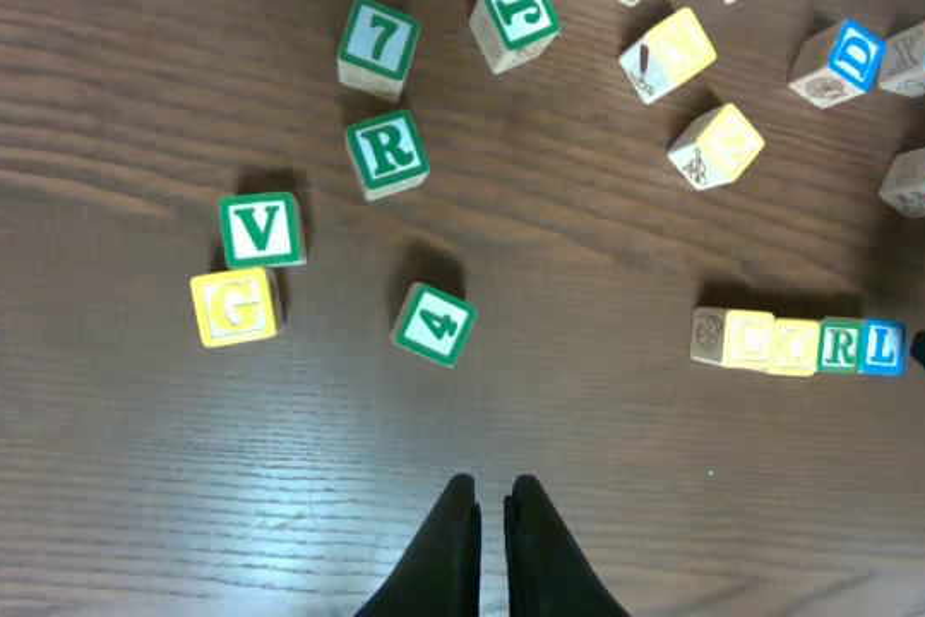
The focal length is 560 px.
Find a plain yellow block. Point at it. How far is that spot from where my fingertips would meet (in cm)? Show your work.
Where the fingertips would meet: at (483, 506), depth ~ 9.5 cm
Plain yellow block: at (795, 343), depth ~ 30.0 cm
Ahead = object depth - fingertip depth = 30.0 - 9.5 = 20.5 cm
Right of the fingertips ~ 16.7 cm
Down from the fingertips ~ -1.5 cm
Distance = sqrt(ahead**2 + right**2 + down**2) = sqrt(20.5**2 + 16.7**2 + (-1.5)**2) = 26.5 cm
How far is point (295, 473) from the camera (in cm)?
27.3
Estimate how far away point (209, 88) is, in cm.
25.6
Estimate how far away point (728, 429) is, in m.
0.329
